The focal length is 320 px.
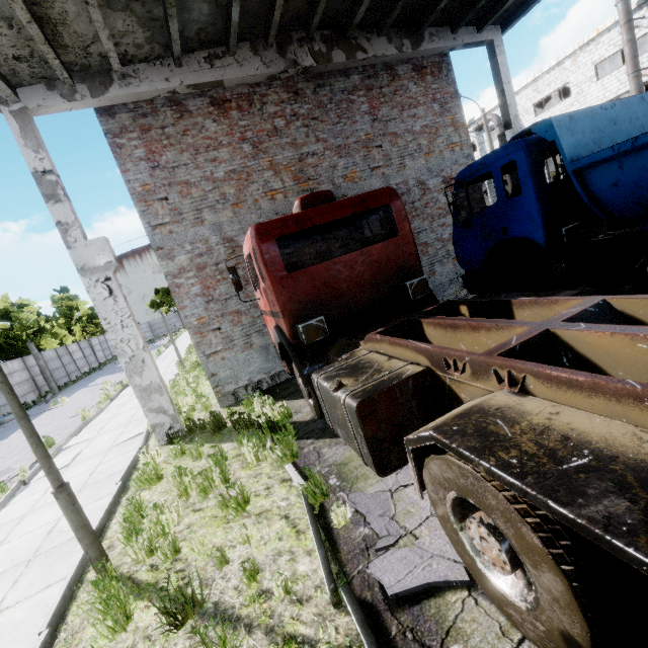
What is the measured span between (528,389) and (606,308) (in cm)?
129

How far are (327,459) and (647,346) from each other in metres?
3.92

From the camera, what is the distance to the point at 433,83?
10.4m

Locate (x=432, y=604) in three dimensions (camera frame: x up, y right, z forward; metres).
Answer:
(-2.17, 0.84, 2.50)

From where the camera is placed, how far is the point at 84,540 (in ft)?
12.4

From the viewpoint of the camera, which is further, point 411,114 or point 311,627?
point 411,114

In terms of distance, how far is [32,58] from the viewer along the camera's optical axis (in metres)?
6.04

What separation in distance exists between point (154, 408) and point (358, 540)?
241 inches

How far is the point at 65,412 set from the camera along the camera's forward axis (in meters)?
16.7

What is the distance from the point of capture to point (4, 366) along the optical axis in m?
23.9

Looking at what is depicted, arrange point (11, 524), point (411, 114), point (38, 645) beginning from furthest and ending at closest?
1. point (411, 114)
2. point (11, 524)
3. point (38, 645)

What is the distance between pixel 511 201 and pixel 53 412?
23229 millimetres

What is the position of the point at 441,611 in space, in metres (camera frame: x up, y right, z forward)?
(-2.16, 0.89, 2.44)

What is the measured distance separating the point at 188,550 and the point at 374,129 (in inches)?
431

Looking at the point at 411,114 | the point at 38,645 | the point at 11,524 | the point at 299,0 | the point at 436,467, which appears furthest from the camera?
the point at 411,114

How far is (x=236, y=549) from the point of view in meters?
3.72

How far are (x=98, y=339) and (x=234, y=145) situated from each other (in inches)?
1741

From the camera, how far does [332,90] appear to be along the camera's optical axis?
9.34 metres

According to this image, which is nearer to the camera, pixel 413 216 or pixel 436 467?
pixel 436 467

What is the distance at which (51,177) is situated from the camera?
673 centimetres

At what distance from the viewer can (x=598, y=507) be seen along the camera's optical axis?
130cm

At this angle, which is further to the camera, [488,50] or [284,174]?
[488,50]

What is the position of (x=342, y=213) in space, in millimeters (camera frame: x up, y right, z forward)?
(1905, 322, 5566)
